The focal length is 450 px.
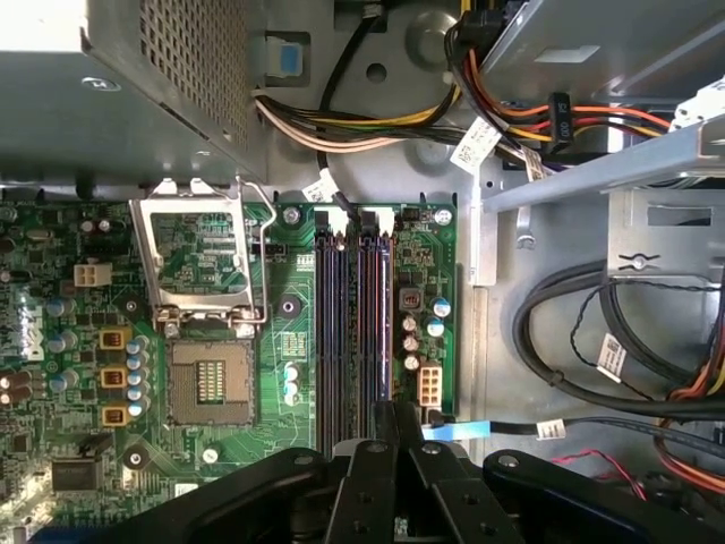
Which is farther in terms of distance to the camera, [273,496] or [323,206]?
[323,206]

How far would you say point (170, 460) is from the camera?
0.217 meters

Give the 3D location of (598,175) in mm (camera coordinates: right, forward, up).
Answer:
(62, 117, 27)

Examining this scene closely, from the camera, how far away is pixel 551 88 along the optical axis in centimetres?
18.6

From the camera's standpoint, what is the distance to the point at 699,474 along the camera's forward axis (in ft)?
0.634

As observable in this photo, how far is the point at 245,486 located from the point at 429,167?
0.568 feet

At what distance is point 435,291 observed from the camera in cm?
21.5

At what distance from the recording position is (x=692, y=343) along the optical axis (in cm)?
23.4

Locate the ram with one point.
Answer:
[376,317]

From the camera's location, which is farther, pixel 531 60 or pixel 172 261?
pixel 172 261

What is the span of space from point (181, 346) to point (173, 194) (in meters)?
0.072

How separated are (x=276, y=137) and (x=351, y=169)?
3.9 cm

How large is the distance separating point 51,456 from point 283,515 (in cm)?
18.0

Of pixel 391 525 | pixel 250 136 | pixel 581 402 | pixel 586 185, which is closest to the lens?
pixel 391 525

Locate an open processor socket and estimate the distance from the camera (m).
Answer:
(210, 381), 0.215 m

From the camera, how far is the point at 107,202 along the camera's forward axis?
0.208 m

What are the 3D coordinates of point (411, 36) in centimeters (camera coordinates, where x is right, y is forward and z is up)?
(2.4, 21.8, 11.8)

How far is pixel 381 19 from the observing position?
216 millimetres

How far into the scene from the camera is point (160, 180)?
0.647 feet
